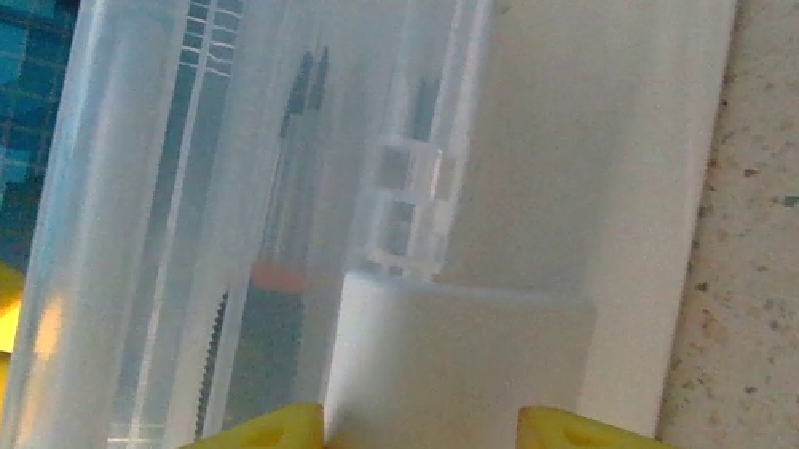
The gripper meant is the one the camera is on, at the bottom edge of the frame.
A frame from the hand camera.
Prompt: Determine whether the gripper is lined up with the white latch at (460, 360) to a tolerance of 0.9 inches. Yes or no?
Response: Yes

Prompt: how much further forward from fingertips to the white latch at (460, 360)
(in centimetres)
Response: 0.8

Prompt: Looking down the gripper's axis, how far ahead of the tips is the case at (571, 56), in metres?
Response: 0.041

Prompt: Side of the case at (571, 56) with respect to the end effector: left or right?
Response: right

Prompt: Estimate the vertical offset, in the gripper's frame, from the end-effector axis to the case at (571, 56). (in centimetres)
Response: up: 4.8

